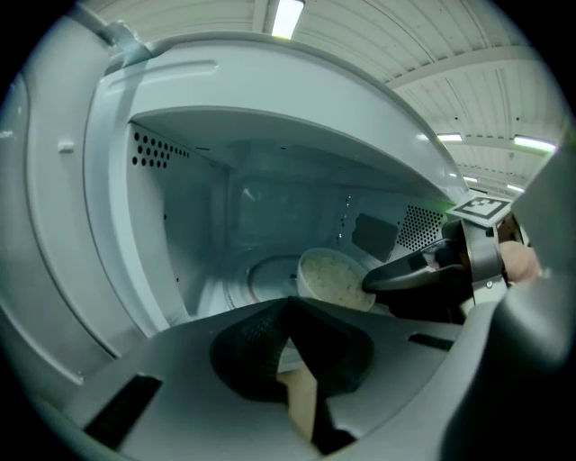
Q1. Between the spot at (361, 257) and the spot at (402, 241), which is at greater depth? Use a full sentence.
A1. Comparing the spot at (402, 241) and the spot at (361, 257), the more distant object is the spot at (361, 257).

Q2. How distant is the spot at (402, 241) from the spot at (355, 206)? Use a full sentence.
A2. Taking depth into account, the spot at (355, 206) and the spot at (402, 241) are 0.142 m apart.

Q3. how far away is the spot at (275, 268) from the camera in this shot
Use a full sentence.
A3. The spot at (275, 268) is at a depth of 0.256 m.

